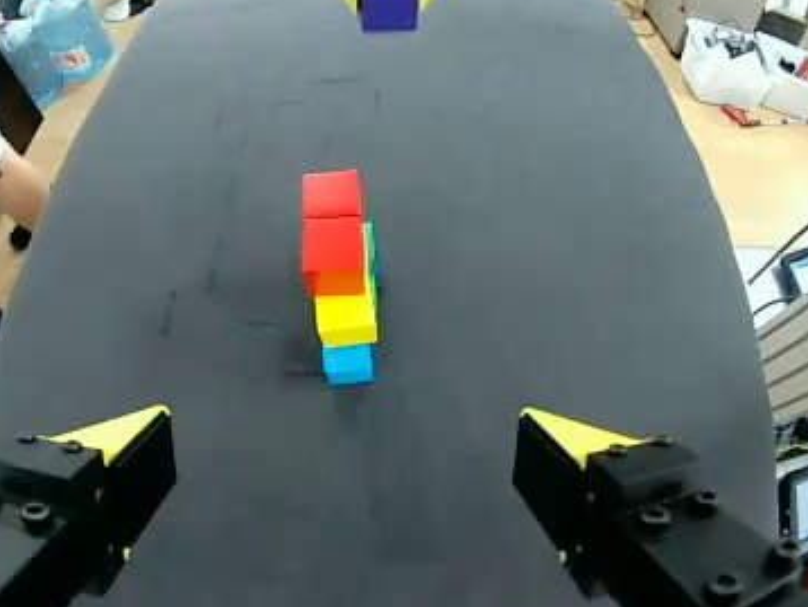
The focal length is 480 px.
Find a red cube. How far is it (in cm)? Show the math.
Location: (328, 192)
Endpoints: (303, 194), (359, 194)
Span in the image = 359 - 303 = 56 px
Real span: about 3.0 cm
Distance = focal length * real span / span in the image = 480 * 3.0 / 56 = 25.7 cm
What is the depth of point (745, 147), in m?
1.301
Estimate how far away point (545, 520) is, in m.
0.085
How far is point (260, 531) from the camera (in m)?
0.266
